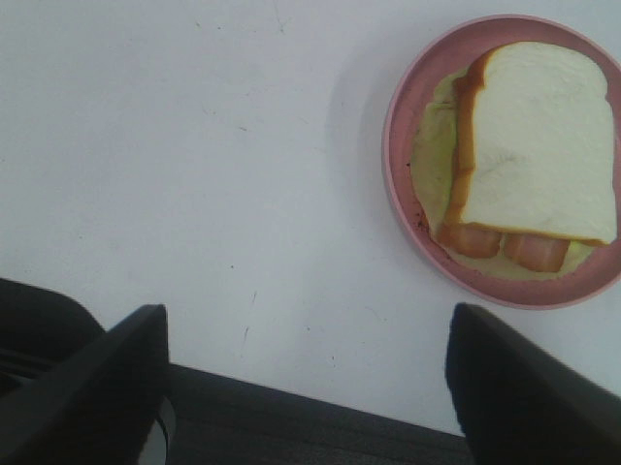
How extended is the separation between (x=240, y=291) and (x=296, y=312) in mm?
41

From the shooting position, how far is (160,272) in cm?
31.9

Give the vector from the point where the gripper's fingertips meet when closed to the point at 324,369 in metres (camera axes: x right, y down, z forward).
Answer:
(0.010, 0.073, 0.206)

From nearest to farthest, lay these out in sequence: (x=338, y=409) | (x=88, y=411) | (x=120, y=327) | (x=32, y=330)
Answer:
(x=88, y=411)
(x=120, y=327)
(x=32, y=330)
(x=338, y=409)

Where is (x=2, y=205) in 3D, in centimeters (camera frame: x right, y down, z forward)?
(-19.5, -0.5, 31.1)

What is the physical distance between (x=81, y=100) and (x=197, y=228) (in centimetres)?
11.5

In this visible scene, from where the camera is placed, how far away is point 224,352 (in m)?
0.318

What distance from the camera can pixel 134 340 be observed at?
0.096 metres

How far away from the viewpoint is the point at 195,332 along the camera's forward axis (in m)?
0.317

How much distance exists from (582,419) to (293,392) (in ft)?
0.889

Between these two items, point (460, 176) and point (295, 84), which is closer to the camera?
point (460, 176)

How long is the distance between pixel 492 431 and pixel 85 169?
29.7cm

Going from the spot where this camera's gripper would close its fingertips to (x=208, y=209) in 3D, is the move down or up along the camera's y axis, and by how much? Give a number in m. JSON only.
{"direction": "up", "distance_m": 0.034}

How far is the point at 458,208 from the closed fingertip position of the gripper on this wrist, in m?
0.212

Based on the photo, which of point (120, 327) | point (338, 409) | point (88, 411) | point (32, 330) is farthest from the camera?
point (338, 409)

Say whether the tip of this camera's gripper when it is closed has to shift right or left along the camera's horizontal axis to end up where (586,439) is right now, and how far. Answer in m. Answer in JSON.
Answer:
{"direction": "right", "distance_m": 0.038}

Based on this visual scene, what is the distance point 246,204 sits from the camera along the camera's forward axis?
1.091 feet

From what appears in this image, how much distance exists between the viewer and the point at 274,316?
32.6 cm

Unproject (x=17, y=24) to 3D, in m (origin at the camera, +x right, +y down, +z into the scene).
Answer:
(-0.195, -0.126, 0.326)

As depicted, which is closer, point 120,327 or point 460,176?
point 120,327

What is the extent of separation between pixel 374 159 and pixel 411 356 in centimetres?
14.1

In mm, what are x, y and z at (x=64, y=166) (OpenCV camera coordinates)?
(-160, -31, 319)

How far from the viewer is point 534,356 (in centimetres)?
9.2

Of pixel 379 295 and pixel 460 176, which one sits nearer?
pixel 460 176

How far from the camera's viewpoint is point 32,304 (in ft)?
0.994

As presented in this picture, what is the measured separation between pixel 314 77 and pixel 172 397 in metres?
0.238

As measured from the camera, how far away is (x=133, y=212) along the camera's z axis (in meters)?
0.322
